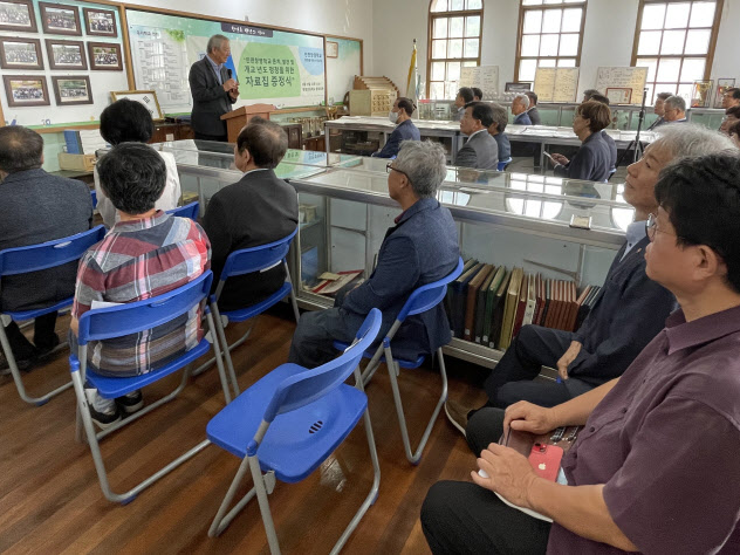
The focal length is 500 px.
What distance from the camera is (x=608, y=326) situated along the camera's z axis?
1458 millimetres

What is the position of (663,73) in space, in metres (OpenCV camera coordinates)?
(4.91, -3.41, 8.15)

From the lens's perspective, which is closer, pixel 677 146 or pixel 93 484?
pixel 677 146

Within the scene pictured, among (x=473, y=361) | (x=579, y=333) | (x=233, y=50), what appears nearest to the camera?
(x=579, y=333)

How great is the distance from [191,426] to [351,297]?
898mm

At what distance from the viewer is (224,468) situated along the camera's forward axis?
185 centimetres

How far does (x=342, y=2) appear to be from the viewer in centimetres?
889

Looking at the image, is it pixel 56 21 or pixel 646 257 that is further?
pixel 56 21

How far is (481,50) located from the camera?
30.1 feet

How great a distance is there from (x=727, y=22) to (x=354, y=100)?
5.97m

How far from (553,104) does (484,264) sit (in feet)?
18.5

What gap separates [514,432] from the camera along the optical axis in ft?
3.87

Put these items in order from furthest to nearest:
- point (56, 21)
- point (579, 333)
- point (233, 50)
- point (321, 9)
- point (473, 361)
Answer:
point (321, 9), point (233, 50), point (56, 21), point (473, 361), point (579, 333)

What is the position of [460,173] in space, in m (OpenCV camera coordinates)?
(0.50, -0.57, 2.70)

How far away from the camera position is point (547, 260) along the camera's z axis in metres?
2.19

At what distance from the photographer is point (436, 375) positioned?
2432 millimetres

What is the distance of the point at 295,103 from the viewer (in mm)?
8277

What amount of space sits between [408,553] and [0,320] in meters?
1.84

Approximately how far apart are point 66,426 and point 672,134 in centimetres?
243

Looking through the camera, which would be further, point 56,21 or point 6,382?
point 56,21

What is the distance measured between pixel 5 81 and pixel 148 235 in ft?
13.6

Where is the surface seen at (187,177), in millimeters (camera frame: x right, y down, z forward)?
(-1218, -672, 3376)

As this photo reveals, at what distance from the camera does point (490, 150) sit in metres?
3.85
